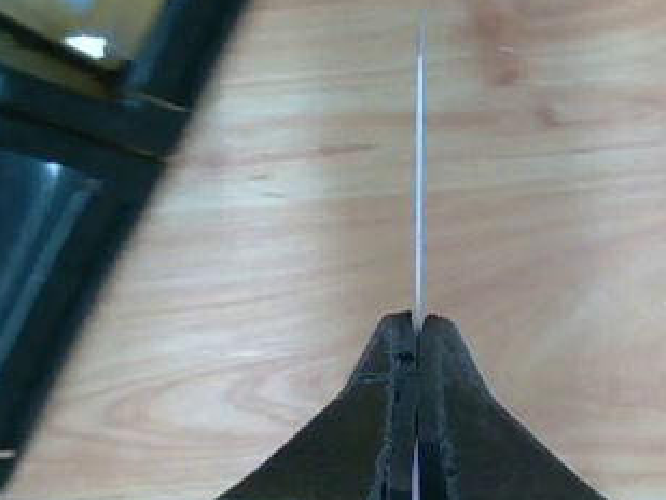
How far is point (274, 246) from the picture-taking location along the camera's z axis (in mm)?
323

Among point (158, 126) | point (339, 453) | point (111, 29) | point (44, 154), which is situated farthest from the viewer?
point (111, 29)

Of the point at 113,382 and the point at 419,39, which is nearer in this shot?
the point at 419,39

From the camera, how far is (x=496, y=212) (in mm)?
321

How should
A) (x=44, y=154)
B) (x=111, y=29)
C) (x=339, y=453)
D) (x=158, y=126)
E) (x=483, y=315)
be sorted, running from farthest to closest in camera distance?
(x=483, y=315) → (x=111, y=29) → (x=158, y=126) → (x=44, y=154) → (x=339, y=453)

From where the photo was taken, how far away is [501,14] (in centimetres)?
30.8

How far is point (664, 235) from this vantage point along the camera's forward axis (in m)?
0.322

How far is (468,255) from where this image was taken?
32.3 cm

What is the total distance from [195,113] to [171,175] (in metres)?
0.038

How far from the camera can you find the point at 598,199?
0.320m

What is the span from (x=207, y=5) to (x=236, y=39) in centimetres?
3.6

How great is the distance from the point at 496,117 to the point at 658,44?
6.1cm

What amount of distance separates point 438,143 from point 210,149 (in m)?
0.077

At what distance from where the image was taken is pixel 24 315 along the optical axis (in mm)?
287

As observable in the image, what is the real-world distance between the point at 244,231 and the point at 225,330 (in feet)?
0.116

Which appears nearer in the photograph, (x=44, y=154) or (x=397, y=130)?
(x=44, y=154)

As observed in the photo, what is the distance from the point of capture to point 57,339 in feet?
0.962

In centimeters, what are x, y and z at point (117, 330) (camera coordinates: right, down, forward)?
(-7.3, 2.7, 32.9)

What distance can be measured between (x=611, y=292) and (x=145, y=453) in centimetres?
17.4

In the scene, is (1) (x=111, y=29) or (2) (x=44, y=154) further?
(1) (x=111, y=29)

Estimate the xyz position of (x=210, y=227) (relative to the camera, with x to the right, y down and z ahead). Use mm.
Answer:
(-41, -8, 322)

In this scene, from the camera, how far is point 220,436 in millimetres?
336

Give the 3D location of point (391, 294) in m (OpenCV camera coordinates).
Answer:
(0.021, 0.015, 0.326)
